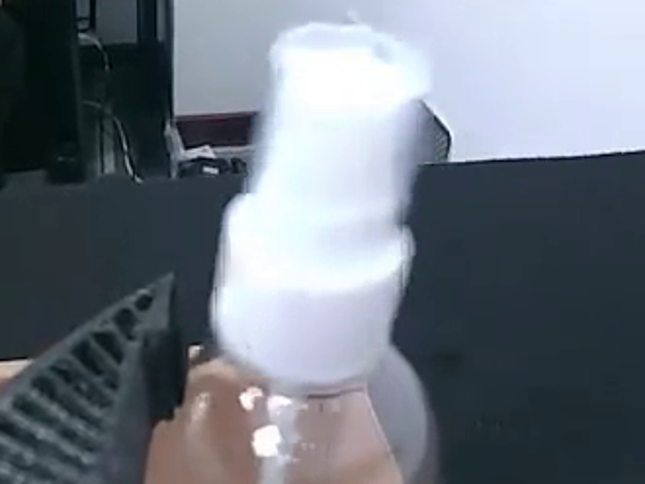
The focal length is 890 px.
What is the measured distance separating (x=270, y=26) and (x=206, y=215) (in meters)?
1.46

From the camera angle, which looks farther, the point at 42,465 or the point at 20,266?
the point at 20,266

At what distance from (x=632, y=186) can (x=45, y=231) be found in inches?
8.90

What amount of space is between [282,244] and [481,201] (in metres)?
0.23

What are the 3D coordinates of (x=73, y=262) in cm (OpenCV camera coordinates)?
(-8.5, 0.7, 30.0)

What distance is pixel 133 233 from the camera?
31.4 cm

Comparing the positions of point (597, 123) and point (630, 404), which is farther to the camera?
point (597, 123)

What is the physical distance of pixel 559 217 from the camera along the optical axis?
34.2 centimetres

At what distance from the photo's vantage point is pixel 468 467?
0.26 meters

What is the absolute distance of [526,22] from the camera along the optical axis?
1005 mm

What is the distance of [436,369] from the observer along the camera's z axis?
0.924ft

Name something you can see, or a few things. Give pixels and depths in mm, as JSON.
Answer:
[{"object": "capped bottle", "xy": [315, 223], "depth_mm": 132}]

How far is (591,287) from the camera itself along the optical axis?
1.025 ft

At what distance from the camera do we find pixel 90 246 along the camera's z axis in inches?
12.08

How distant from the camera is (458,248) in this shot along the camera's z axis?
0.33m

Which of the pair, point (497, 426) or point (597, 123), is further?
point (597, 123)

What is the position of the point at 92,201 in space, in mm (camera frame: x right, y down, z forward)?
(-85, -15, 324)
